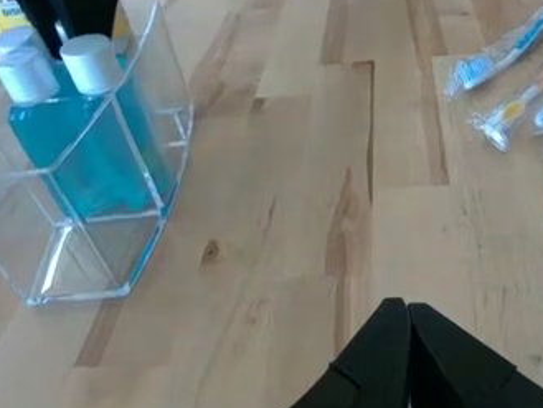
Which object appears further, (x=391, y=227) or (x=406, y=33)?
(x=406, y=33)

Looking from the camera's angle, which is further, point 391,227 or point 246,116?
point 246,116

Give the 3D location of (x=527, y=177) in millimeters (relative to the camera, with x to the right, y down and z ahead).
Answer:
(141, -15, 279)

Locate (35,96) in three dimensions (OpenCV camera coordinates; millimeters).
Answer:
(-108, -49, 271)

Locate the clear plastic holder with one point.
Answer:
(65, 175)

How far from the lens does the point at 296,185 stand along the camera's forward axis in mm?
314

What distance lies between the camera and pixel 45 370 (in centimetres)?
25.1

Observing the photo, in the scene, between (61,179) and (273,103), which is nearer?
(61,179)

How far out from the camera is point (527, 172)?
281mm

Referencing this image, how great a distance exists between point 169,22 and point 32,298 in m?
0.343

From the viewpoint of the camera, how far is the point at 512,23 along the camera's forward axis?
0.421 m

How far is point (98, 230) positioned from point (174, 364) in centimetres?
11.1

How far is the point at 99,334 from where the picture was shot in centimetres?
26.0

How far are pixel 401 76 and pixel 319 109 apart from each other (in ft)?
0.227

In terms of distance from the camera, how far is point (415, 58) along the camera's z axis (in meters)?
0.405

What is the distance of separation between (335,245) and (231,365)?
80mm

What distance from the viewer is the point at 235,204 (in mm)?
313

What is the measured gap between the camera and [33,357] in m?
0.258
